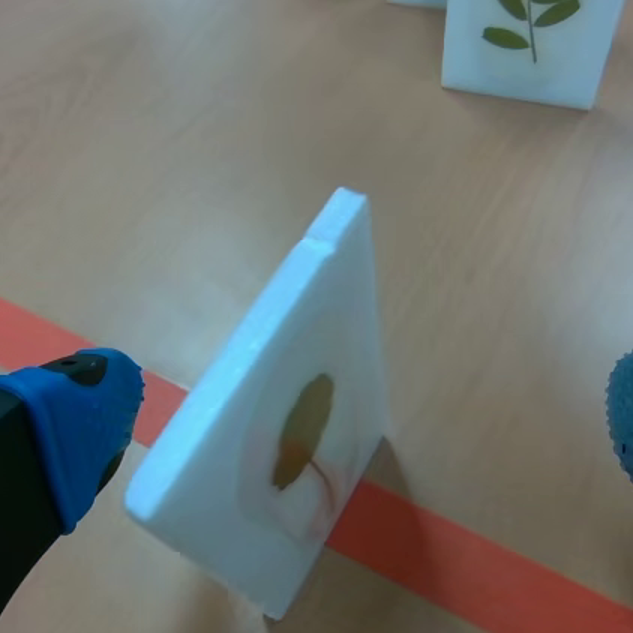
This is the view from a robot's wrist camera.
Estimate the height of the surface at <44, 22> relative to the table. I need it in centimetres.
0.0 cm.
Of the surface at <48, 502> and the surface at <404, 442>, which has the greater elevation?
The surface at <48, 502>.
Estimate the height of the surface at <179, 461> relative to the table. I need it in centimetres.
8.3 cm.
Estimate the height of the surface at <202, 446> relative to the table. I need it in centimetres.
8.1 cm.
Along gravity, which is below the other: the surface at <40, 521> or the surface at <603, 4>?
The surface at <603, 4>.
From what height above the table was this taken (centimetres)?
15.1 cm.
